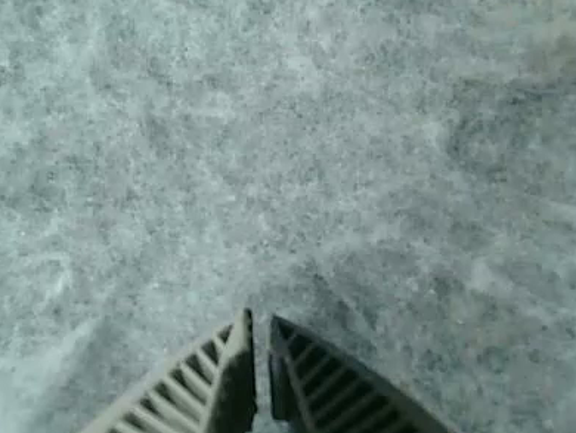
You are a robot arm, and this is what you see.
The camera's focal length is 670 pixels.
the point at <570, 380> depth value	13.1 cm
sensor-to-point at <169, 331> distance	14.0 cm
Euclidean distance the point at <250, 67> to the point at <169, 331>	6.1 cm
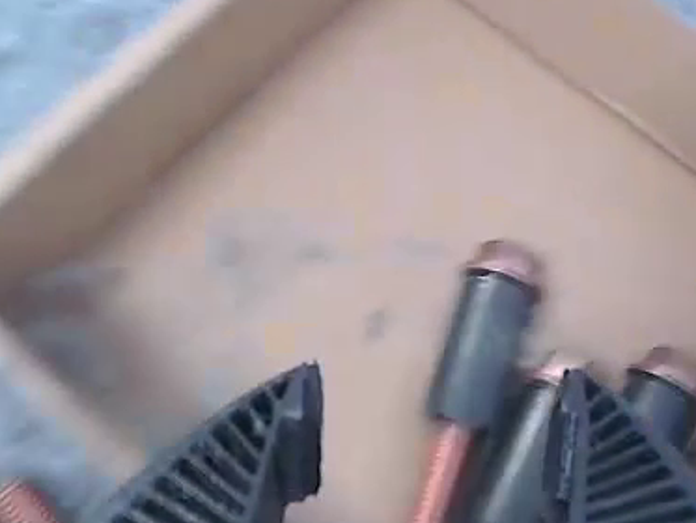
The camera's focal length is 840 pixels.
the point at <241, 15> depth value	19.3 cm
sensor-to-point at <359, 508> distance	18.8 cm
Euclidean distance the point at <665, 10> to the point at <417, 23>	6.9 cm
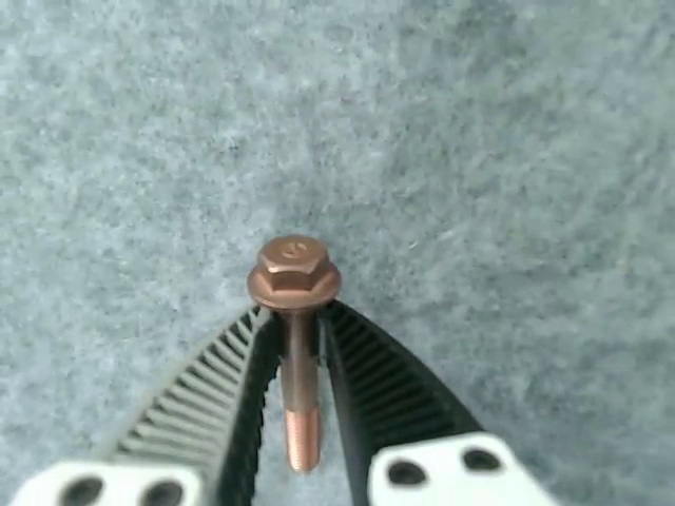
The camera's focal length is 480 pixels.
the point at <151, 218> depth value	13.9 cm
sensor-to-point at <317, 59> distance	13.0 cm
Euclidean distance the point at <435, 443> to the point at <46, 118>	13.6 cm
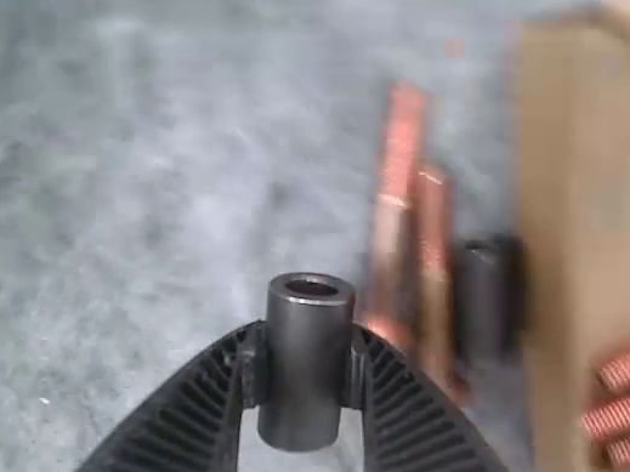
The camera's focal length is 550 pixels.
the point at <421, 434> depth value	9.2 cm
sensor-to-point at <523, 468> distance	17.7 cm
Euclidean distance the point at <72, 123> to the point at <119, 209>	2.4 cm
